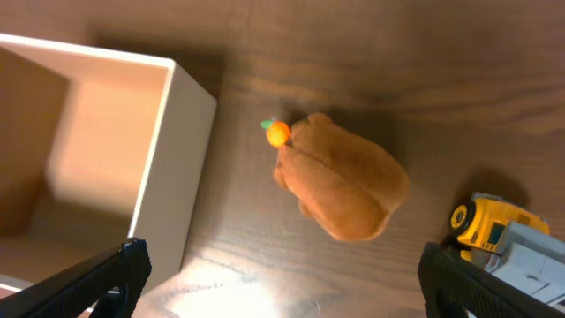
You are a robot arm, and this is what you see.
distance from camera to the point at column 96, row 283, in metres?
Approximately 0.071m
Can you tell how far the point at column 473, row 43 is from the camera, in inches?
Approximately 11.3in
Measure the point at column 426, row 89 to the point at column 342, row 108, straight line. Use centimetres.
Approximately 8.6cm
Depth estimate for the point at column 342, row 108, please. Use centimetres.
Approximately 29.4cm
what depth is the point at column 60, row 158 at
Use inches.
Approximately 12.7in
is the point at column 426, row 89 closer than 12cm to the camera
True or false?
False
